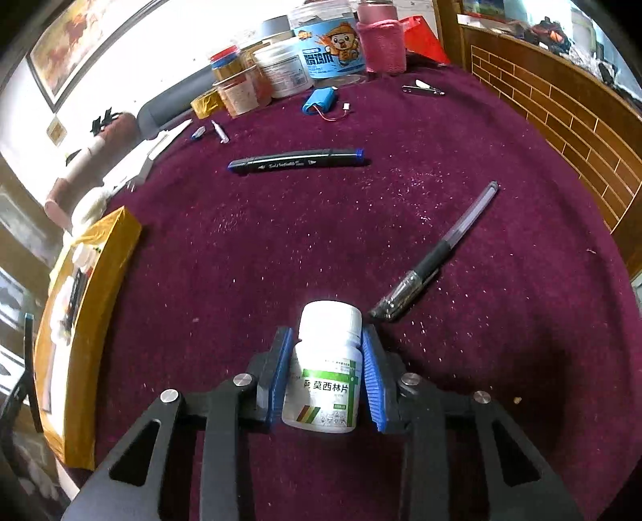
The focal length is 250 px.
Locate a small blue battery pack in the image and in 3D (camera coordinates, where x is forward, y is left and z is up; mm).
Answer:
(321, 102), at (270, 2, 222)

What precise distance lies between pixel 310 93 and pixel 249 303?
362mm

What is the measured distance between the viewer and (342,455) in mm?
100

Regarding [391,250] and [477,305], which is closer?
[477,305]

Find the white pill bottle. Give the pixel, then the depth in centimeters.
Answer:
(322, 381), 9.3 centimeters

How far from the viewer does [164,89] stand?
110.8 centimetres

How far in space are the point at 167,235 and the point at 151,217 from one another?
0.254ft

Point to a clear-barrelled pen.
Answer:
(437, 256)

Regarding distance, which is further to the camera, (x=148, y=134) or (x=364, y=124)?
(x=148, y=134)

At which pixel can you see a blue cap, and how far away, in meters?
[360, 156], 0.194 meters

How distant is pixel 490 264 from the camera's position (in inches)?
5.09

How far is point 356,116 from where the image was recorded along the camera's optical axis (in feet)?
0.845

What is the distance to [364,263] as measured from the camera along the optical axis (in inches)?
6.05

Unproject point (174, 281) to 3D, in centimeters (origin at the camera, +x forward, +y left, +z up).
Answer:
(19.2, 13.2, -0.9)

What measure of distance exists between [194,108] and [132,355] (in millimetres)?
569

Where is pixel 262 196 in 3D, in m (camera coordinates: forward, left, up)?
(0.215, 0.055, 0.068)

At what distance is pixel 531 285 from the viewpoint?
11.4cm

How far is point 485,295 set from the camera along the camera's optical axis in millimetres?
122

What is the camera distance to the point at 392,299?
13.0 centimetres

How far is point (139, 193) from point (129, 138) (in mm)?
1553

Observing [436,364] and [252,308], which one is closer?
[436,364]
